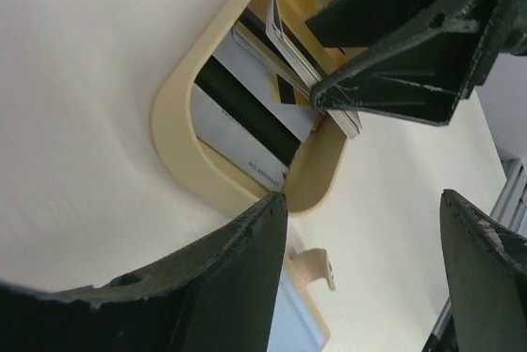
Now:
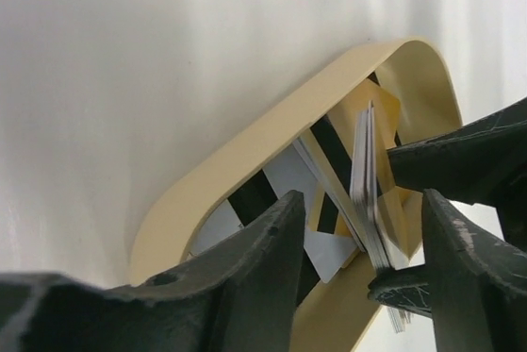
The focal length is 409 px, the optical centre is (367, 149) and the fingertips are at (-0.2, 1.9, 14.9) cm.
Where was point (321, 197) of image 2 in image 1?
[274, 78]
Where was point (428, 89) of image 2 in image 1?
out of view
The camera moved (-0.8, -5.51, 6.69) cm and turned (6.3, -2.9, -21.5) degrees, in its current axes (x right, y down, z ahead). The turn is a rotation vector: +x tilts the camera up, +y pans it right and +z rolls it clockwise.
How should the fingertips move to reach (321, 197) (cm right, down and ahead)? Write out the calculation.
Match in image 1: (274, 78)
Lens distortion: small
Corrected for the turn = (274, 78) rotated by (-6.3, 2.9, 21.5) degrees = (320, 99)
Disparity in y = 99 − 197 = -98 px
Pixels from centre = 99 − 149 = -50 px
Depth = (focal length × move down − pixels from centre × move ahead) ÷ disparity = (409 × (-5.51) − (-50) × 6.69) ÷ (-98) = (-2253.59 − (-334.5)) ÷ (-98) = -1919.09 ÷ (-98) = 19.6 cm
Right of the camera = (x − centre x) × depth ÷ focal length = (321 − 367) × 19.6 ÷ 409 = -2.2 cm
Down from the camera = (y − centre y) × depth ÷ focal length = (197 − 149) × 19.6 ÷ 409 = 2.3 cm
From the fingertips = (right, down, depth) − fingertips = (-2.2, 2.3, 19.6) − (-0.2, 1.9, 14.9) = (-2.0, 0.4, 4.7) cm
Is that point where the fingertips would close? no
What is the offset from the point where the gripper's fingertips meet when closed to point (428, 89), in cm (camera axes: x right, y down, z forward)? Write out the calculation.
Match in image 1: out of view, so can't triangulate
Estimated depth ≈ 24.8 cm
Right of the camera = (x − centre x) × depth ÷ focal length = (428 − 367) × 24.8 ÷ 409 = 3.7 cm
Down from the camera = (y − centre y) × depth ÷ focal length = (89 − 149) × 24.8 ÷ 409 = -3.6 cm
From the fingertips = (right, down, depth) − fingertips = (3.7, -3.6, 24.8) − (-0.2, 1.9, 14.9) = (3.9, -5.5, 9.9) cm
Is that point where the fingertips would close? no
